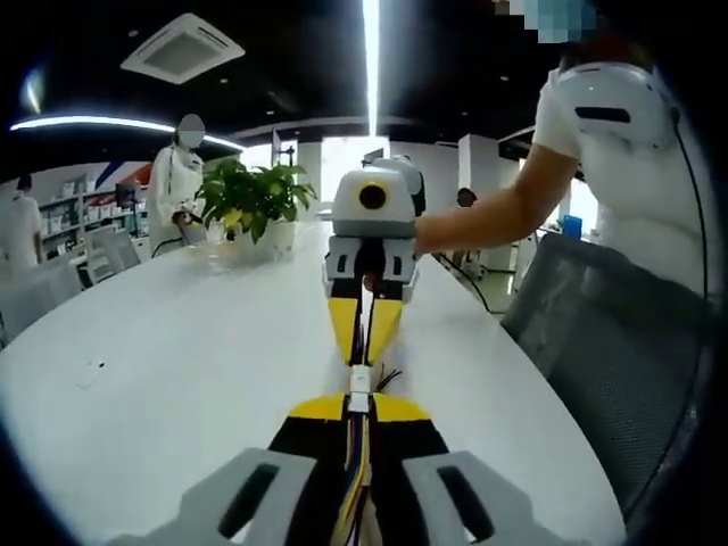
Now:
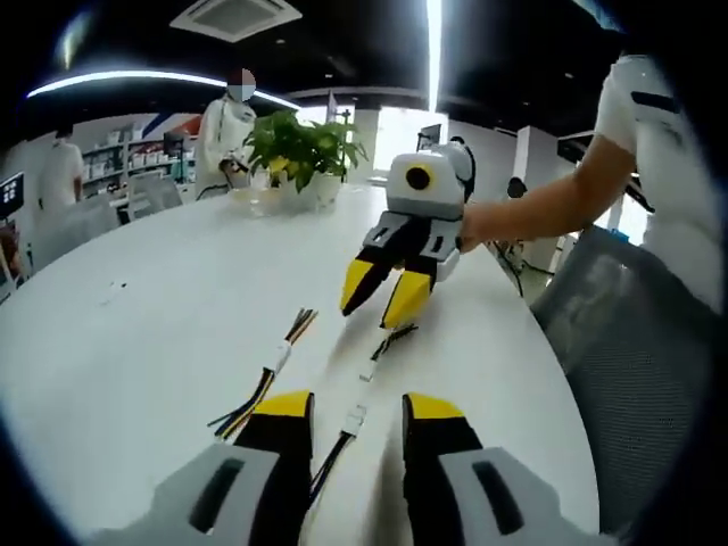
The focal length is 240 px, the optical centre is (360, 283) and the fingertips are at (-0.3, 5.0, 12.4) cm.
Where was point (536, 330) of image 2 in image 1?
[509, 342]
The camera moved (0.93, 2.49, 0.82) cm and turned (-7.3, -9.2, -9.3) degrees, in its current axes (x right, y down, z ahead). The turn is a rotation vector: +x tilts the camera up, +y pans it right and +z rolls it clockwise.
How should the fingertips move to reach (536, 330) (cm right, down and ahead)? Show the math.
Match in image 1: (509, 342)
Lens distortion: too large to triangulate
Depth ≈ 25.0 cm
Right of the camera ≈ 23.2 cm
Down from the camera ≈ 6.1 cm
From the fingertips = (right, down, depth) − fingertips = (23.2, 6.1, 25.0) − (-0.3, 5.0, 12.4) = (23.5, 1.1, 12.6) cm
Between the fingers? no
